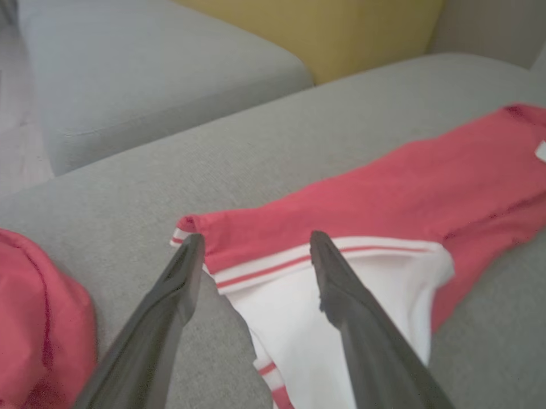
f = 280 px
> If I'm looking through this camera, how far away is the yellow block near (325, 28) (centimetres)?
61.8
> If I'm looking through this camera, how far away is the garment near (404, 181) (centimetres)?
24.6
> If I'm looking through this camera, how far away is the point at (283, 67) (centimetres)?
60.8
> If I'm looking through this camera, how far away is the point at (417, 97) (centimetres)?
40.8
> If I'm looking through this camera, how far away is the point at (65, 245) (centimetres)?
22.5
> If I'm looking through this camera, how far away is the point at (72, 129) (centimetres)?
43.9
